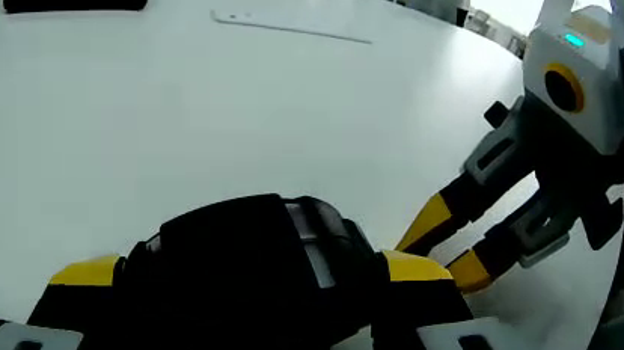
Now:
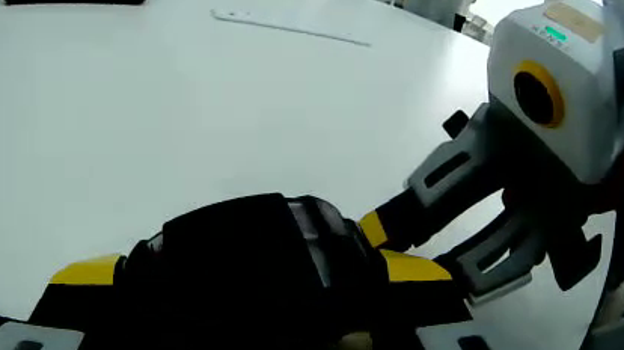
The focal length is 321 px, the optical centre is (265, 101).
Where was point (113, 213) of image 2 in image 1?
[115, 215]
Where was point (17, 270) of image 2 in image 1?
[19, 273]
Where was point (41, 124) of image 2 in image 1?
[43, 129]
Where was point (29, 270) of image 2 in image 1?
[29, 272]
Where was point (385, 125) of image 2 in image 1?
[388, 122]
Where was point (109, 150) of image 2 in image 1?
[110, 153]
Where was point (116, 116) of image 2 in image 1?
[117, 120]
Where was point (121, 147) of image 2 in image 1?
[122, 150]
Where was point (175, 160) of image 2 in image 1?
[176, 162]
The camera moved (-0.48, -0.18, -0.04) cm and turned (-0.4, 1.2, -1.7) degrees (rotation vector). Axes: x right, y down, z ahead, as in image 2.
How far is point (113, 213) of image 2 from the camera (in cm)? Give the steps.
Match in image 1: (115, 215)
Lens distortion: too large to triangulate
Depth ≈ 15.2 cm
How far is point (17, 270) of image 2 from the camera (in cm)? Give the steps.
Match in image 1: (19, 273)
Lens distortion: too large to triangulate
Depth ≈ 10.2 cm
